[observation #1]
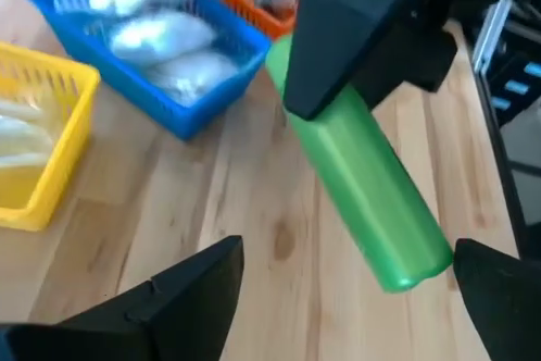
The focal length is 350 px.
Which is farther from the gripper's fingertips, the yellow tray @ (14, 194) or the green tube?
the yellow tray
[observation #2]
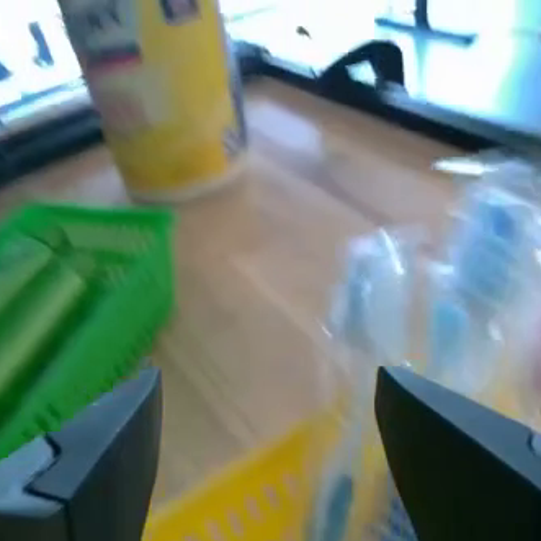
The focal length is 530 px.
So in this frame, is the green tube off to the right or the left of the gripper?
left
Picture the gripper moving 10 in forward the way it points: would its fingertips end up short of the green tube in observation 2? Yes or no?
no
